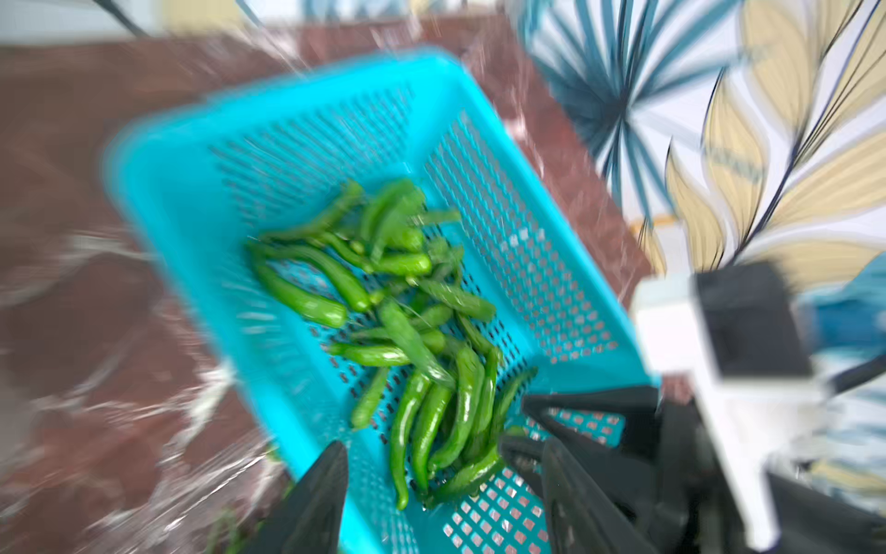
end effector centering move for the pepper located at column 349, row 199: left by 90 millimetres, up by 14 millimetres
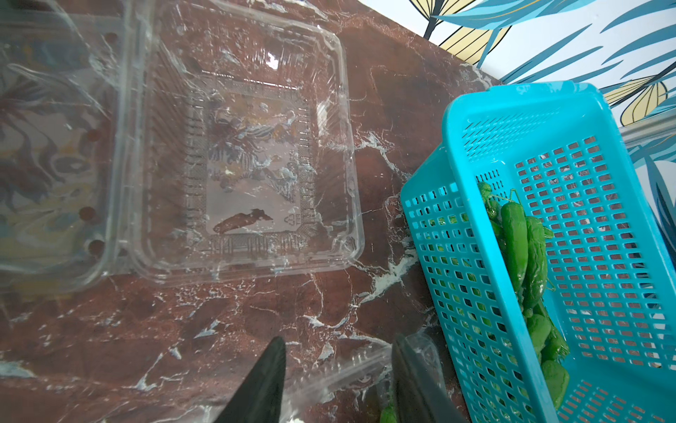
end effector centering move for the teal basket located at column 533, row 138: right by 252 millimetres, up by 28 millimetres
